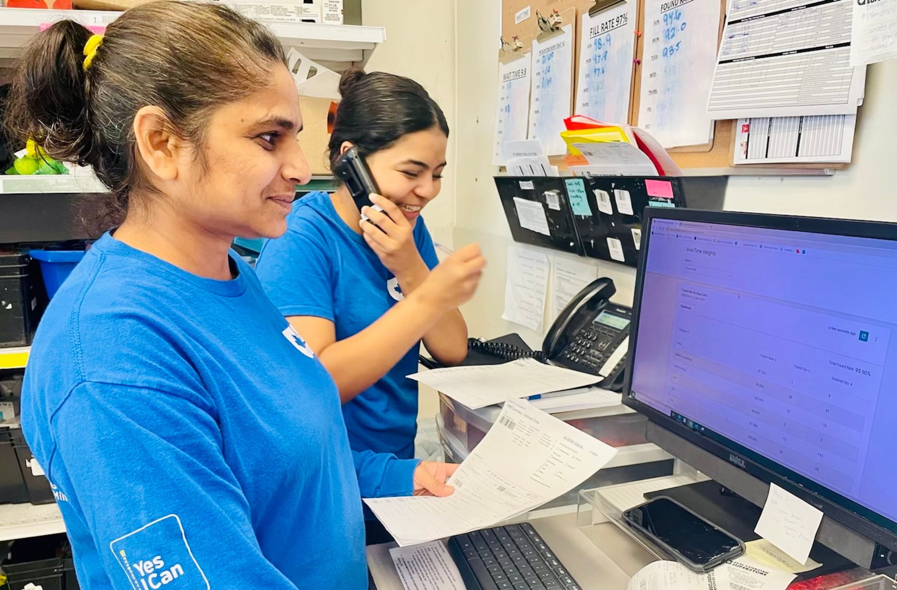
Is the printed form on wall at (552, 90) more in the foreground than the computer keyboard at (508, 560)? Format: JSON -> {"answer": false}
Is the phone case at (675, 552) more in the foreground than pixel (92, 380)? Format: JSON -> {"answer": false}
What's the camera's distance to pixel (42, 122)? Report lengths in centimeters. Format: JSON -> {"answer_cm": 89.9}
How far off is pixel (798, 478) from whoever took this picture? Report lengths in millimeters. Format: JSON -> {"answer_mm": 932}
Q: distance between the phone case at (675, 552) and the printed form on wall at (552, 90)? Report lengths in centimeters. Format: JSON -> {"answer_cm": 105.8}
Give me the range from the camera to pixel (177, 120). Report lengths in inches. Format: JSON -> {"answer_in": 32.3}
